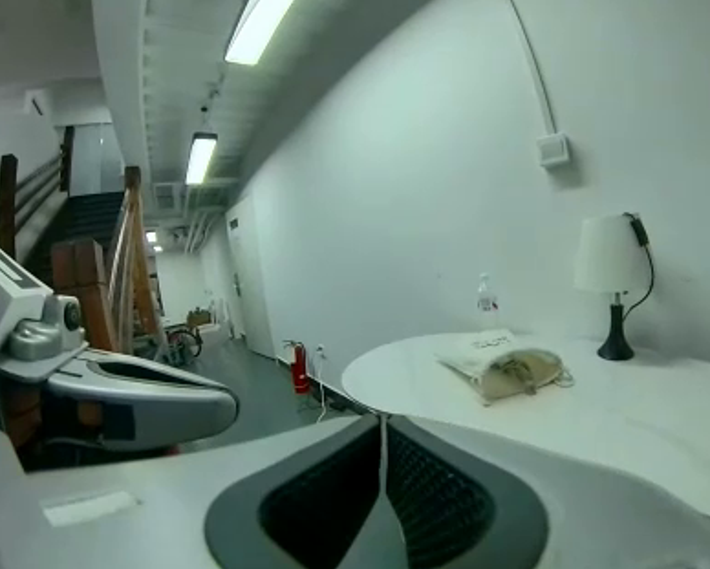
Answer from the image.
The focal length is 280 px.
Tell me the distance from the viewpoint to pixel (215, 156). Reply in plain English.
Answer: Pixel (215, 156) is at a depth of 3.16 m.
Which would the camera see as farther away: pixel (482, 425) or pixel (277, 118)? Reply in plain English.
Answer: Of pixel (482, 425) and pixel (277, 118), the one sitting further away is pixel (277, 118).
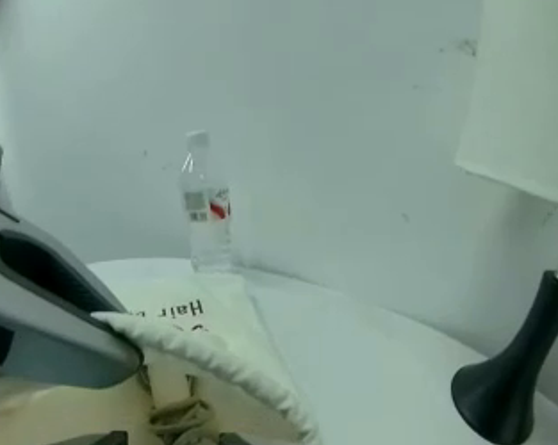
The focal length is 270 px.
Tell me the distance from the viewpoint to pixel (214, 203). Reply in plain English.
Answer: Pixel (214, 203) is at a depth of 0.37 m.
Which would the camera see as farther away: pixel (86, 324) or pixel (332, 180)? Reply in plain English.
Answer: Of pixel (86, 324) and pixel (332, 180), the one sitting further away is pixel (332, 180).
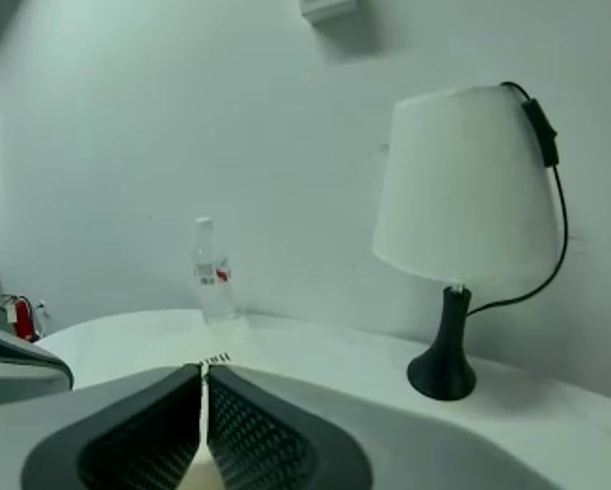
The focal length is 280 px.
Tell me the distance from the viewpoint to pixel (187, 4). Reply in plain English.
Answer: Pixel (187, 4) is at a depth of 0.45 m.
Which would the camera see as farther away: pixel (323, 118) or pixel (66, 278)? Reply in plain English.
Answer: Of pixel (323, 118) and pixel (66, 278), the one sitting further away is pixel (66, 278).
